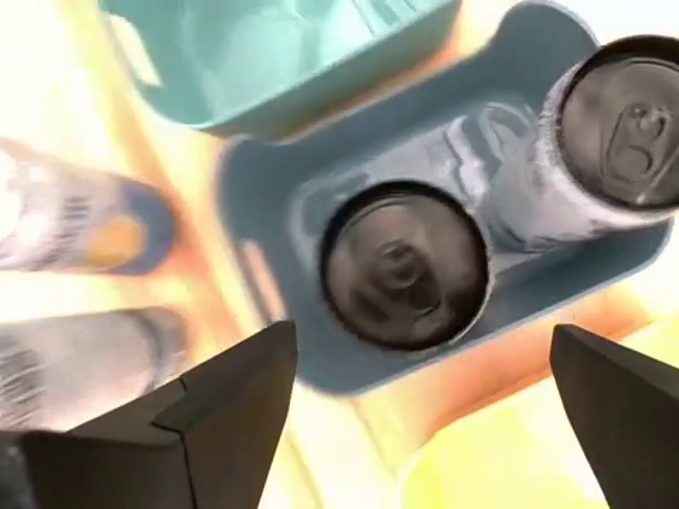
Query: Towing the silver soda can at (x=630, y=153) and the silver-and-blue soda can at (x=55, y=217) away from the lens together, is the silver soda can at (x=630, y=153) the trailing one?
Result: yes
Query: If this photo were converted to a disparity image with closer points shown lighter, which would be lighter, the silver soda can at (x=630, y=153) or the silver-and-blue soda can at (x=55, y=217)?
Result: the silver soda can
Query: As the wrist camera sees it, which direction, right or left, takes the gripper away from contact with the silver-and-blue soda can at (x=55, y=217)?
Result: right
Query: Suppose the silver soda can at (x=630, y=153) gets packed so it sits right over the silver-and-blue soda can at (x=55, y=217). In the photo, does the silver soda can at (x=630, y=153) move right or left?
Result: left
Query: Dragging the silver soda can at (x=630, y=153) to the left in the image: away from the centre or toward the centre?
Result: toward the centre
